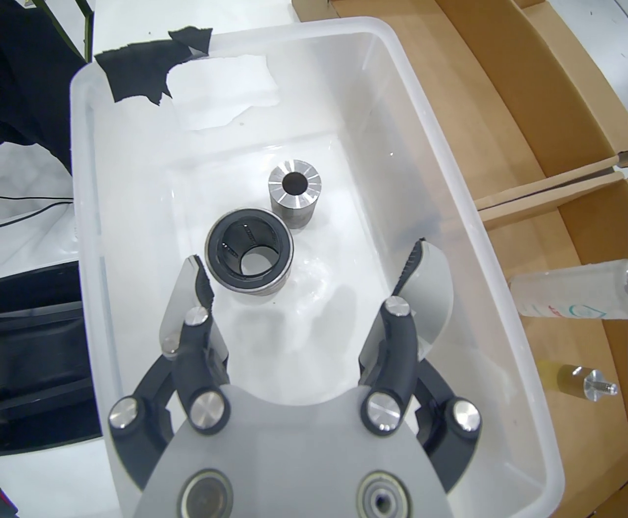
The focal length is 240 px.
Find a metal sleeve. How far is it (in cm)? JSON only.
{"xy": [294, 199], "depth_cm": 16.2}
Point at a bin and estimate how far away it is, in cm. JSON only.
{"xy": [83, 206], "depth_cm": 11.3}
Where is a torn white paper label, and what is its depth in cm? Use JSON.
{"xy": [221, 98], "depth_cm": 16.3}
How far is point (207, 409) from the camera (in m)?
0.056
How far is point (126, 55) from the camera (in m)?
0.121
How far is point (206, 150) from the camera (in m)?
0.209
